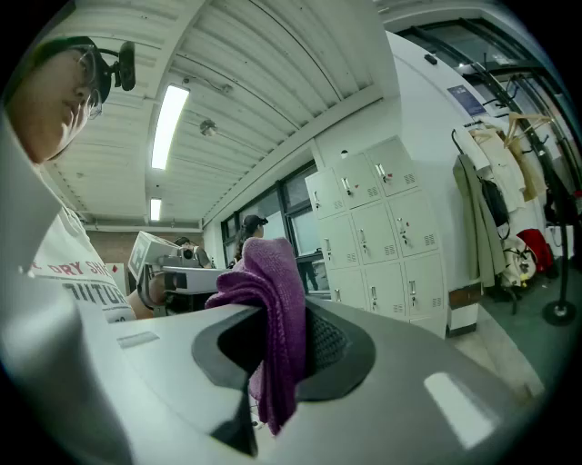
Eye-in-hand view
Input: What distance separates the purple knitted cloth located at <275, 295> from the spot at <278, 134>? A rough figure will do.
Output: 2.3 meters
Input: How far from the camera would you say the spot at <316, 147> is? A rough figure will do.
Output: 1.8 meters
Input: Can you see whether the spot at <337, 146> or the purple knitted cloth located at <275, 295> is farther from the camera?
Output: The spot at <337, 146>
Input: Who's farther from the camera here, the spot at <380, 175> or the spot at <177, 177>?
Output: The spot at <177, 177>
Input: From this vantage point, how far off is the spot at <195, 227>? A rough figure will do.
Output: 4.1 meters
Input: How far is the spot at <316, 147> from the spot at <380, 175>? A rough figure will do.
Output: 1.2 meters
